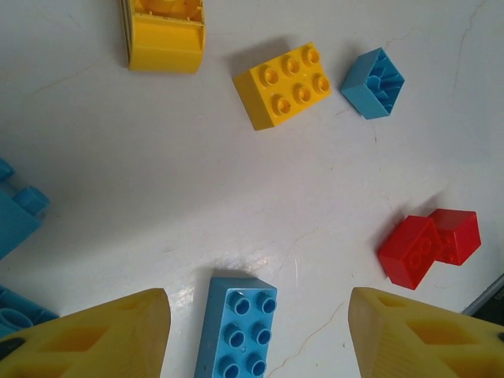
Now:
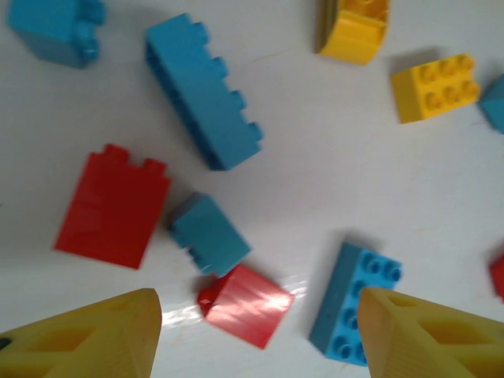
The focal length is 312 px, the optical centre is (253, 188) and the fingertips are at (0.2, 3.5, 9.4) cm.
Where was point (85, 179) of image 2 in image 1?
out of view
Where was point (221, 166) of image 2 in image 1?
out of view
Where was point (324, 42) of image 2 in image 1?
[129, 54]
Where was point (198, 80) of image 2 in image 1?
out of view
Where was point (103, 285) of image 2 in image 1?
out of view
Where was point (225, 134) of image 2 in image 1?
out of view
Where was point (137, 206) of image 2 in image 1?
out of view
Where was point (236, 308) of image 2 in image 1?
out of view
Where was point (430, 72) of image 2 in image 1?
[272, 71]
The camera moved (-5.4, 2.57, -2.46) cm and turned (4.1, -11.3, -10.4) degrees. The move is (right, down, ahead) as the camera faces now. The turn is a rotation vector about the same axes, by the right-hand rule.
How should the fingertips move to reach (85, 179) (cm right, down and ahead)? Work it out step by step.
In image 1: out of view, so can't triangulate
Depth ≈ 11.4 cm
Right of the camera = (x − centre x) × depth ÷ focal length = (85 − 253) × 11.4 ÷ 312 = -6.1 cm
Down from the camera = (y − centre y) × depth ÷ focal length = (179 − 188) × 11.4 ÷ 312 = -0.3 cm
Offset = (right, down, depth) − fingertips = (-6.1, -0.3, 11.4) − (0.2, 3.5, 9.4) = (-6.3, -3.8, 2.0) cm
Is that point where the fingertips would close? no
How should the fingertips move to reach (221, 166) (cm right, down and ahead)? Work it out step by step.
In image 1: out of view, so can't triangulate
Depth ≈ 13.5 cm
Right of the camera = (x − centre x) × depth ÷ focal length = (221 − 253) × 13.5 ÷ 312 = -1.4 cm
Down from the camera = (y − centre y) × depth ÷ focal length = (166 − 188) × 13.5 ÷ 312 = -1.0 cm
Offset = (right, down, depth) − fingertips = (-1.4, -1.0, 13.5) − (0.2, 3.5, 9.4) = (-1.6, -4.5, 4.1) cm
Is that point where the fingertips would close? no
